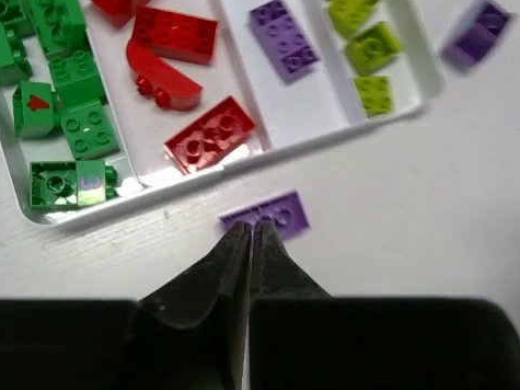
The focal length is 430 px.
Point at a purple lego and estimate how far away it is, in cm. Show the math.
Location: (285, 44)
Edges: (264, 51), (300, 28)
Apparent span = √((300 − 264)² + (51 − 28)²) = 43 px
Real span ≈ 3.5 cm
Depth = focal length × real span / apparent span = 430 × 3.5 / 43 = 35.0 cm
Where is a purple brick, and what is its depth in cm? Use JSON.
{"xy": [477, 33], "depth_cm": 37.1}
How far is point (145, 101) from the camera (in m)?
0.339
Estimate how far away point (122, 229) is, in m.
0.324
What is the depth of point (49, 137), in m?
0.320
